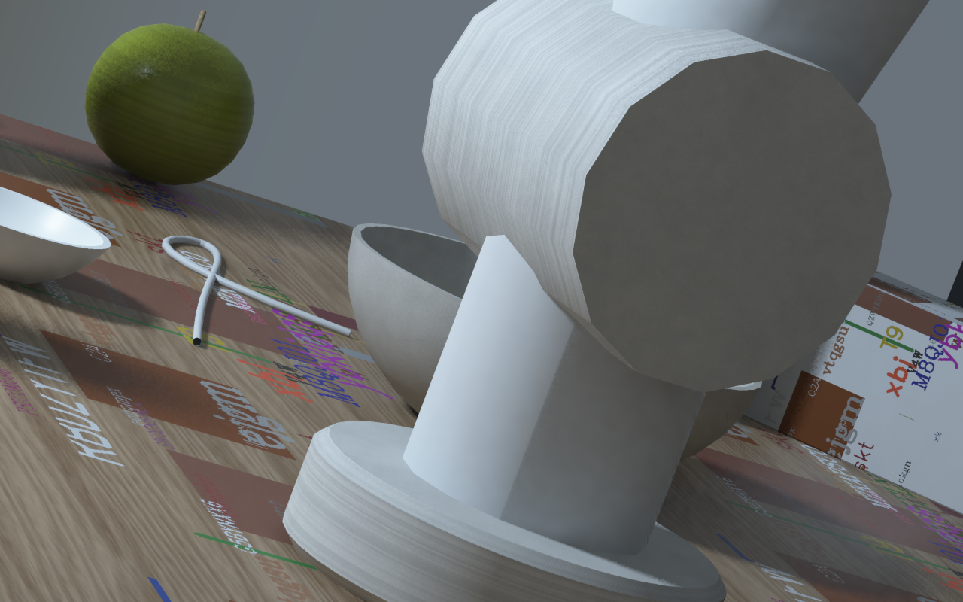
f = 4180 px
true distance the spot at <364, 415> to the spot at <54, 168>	0.33m
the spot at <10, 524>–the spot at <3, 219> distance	0.41m
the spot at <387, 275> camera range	1.54m
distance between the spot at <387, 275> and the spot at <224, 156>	0.35m
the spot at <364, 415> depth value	1.54m
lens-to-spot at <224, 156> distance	1.88m
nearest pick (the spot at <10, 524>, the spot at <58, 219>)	the spot at <10, 524>
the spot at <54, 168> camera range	1.82m
